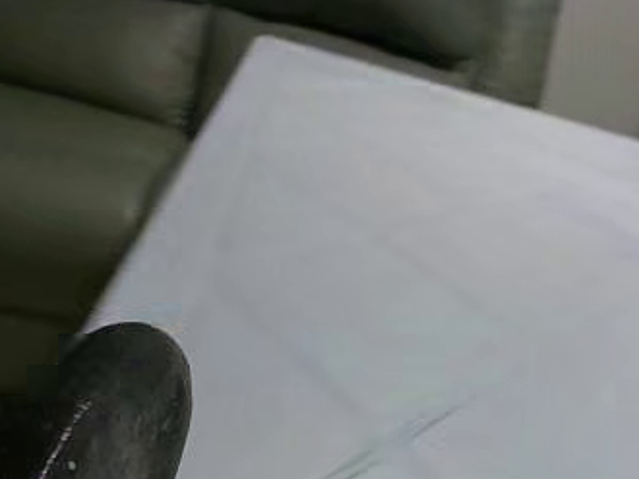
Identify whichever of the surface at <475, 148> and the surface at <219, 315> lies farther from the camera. The surface at <475, 148>.
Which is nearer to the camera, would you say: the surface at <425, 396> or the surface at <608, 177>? The surface at <425, 396>.
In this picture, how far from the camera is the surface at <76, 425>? About 0.073 m.
